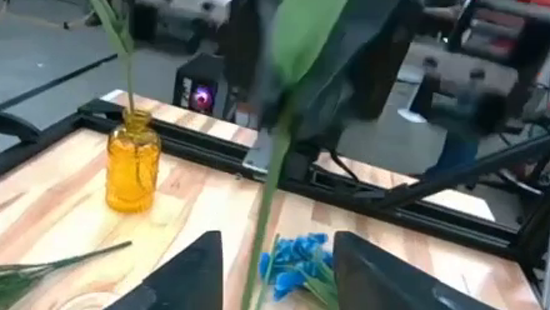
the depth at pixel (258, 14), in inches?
6.5 inches
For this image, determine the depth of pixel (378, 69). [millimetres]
175 millimetres
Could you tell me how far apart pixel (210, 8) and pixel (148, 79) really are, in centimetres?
331.4 centimetres
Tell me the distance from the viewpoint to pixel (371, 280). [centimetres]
8.1 centimetres
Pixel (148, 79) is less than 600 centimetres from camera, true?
yes
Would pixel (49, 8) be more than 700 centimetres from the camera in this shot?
no
